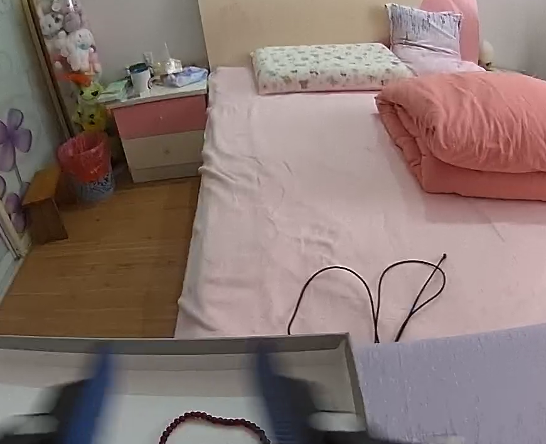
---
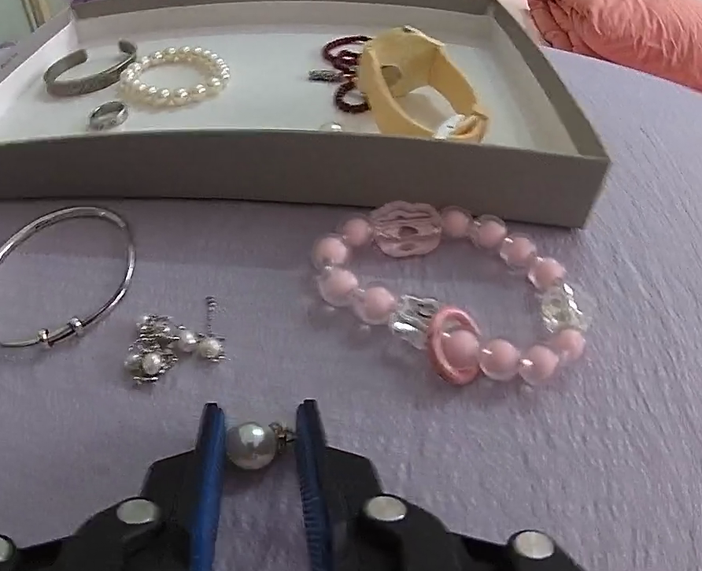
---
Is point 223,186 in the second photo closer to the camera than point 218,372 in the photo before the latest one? Yes.
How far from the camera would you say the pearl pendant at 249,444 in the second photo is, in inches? 4.6 inches.
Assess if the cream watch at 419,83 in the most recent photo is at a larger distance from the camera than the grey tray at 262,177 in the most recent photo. Yes.
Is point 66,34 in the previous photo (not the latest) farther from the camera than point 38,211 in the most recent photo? Yes.
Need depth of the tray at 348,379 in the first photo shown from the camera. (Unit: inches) 8.8 inches.
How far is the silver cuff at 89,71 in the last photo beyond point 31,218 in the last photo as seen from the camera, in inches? 3.6 inches.
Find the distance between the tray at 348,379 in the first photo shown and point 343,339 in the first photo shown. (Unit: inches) 1.0 inches.
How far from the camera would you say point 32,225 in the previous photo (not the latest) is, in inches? 58.5 inches.
